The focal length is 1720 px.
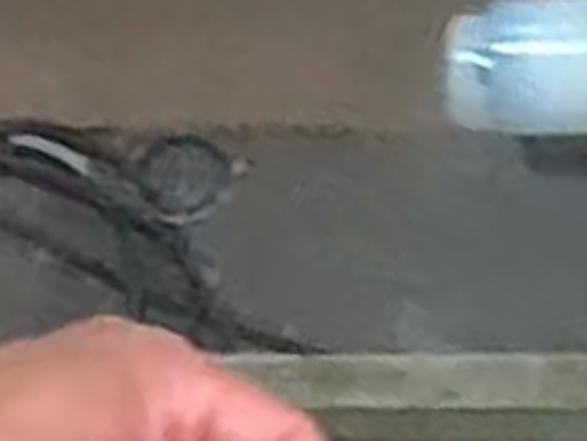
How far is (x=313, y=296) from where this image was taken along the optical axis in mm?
1513

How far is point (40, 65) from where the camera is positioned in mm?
1587

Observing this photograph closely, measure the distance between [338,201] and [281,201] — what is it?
0.050 meters

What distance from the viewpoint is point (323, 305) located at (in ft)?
4.953

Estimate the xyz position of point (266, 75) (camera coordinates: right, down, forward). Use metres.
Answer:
(-0.024, -0.131, 1.570)

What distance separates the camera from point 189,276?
152.7 cm

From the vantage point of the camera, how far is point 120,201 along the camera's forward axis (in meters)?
1.567

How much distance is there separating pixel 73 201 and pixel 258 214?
173mm

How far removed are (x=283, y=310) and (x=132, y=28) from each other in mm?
292

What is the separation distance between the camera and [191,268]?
1.530 metres

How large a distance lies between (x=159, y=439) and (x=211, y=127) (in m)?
1.213

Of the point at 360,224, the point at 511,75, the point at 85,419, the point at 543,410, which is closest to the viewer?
the point at 85,419

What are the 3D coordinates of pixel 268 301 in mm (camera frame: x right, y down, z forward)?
(-21, 70, 1515)

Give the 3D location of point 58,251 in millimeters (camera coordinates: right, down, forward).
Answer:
(-208, 28, 1576)

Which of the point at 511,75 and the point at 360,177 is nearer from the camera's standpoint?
the point at 511,75

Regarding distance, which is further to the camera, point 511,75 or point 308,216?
point 308,216

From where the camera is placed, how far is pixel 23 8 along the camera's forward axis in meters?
1.576

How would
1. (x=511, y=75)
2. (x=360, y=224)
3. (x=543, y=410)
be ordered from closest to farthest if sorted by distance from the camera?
(x=511, y=75)
(x=543, y=410)
(x=360, y=224)

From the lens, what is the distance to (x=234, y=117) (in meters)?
1.599

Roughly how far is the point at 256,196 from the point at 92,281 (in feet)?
0.532

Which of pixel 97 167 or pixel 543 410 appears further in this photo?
pixel 97 167

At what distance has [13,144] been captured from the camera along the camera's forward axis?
5.213 feet
